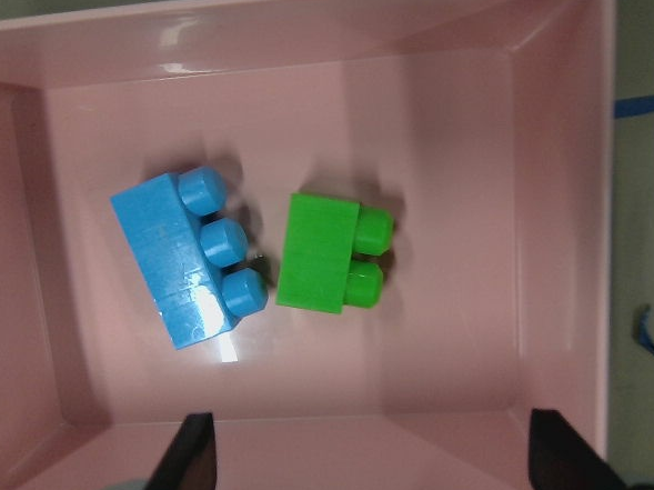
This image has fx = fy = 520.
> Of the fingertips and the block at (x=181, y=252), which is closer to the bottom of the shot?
The fingertips
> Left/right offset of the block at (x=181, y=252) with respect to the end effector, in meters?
0.098 m left
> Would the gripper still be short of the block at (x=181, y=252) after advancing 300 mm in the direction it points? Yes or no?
No
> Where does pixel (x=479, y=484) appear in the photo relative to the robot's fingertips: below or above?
Below
